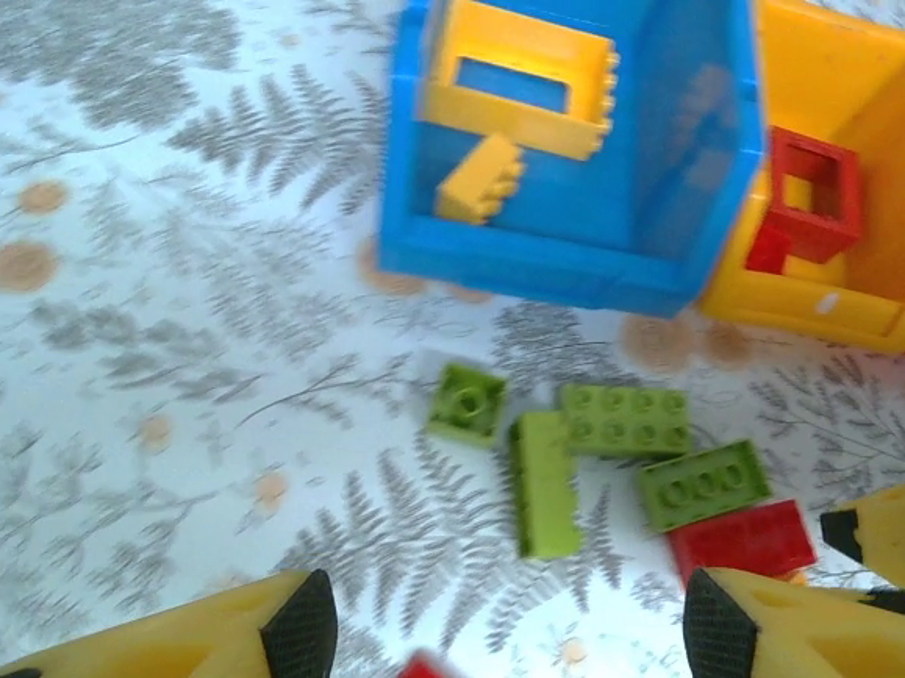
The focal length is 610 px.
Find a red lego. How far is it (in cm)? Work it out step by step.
Location: (761, 539)
Endpoints: (677, 564), (805, 531)
Size in pixels = √((805 − 677)² + (564 − 531)²) = 132 px
Real size ≈ 6.6 cm
Depth = focal length × real size / size in pixels = 610 × 6.6 / 132 = 30.5 cm
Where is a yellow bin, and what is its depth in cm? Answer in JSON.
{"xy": [855, 85], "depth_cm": 36.7}
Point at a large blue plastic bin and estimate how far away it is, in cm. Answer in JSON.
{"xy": [622, 230], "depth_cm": 35.2}
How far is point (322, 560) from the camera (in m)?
0.267
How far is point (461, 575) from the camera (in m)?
0.276
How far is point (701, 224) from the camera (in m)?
0.269
